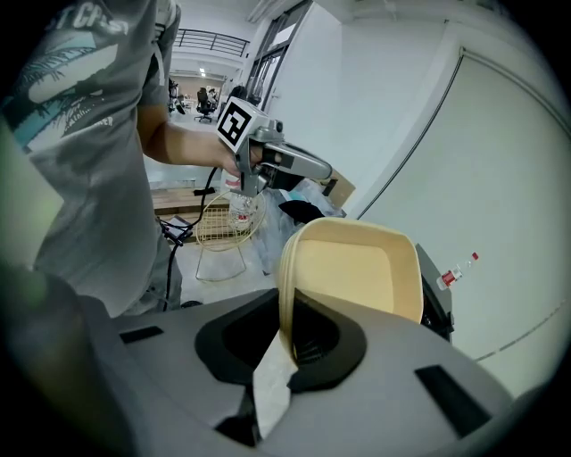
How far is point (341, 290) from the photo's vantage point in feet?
0.463

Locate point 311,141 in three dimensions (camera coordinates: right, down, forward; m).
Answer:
(0.259, -0.873, 1.236)

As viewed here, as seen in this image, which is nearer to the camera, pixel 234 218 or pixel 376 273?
pixel 376 273

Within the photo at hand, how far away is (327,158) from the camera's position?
112.4 centimetres

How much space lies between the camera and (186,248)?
45.02 inches

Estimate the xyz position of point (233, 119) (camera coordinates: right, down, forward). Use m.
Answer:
(-0.082, -0.166, 0.168)

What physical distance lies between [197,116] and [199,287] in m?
5.234

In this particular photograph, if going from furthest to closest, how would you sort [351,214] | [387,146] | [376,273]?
[351,214] > [387,146] > [376,273]

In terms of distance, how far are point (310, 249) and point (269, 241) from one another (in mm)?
968

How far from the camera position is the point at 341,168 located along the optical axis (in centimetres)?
103.1

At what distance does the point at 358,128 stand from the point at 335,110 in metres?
0.318

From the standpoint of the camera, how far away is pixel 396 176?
0.842 metres

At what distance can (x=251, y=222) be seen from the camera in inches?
55.53

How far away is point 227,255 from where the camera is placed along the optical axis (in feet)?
4.186

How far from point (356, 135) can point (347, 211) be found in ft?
2.036

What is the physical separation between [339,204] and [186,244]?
1.492 m

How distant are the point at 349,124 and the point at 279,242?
1098 millimetres

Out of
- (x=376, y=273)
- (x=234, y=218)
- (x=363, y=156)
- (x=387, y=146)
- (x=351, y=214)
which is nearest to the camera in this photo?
(x=376, y=273)

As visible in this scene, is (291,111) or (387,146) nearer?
(387,146)

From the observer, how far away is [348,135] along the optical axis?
3.004 ft

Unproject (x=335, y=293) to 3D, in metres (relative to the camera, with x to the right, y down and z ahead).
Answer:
(0.056, 0.076, 0.139)

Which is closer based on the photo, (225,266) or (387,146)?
(387,146)

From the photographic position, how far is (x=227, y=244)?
135.8 centimetres
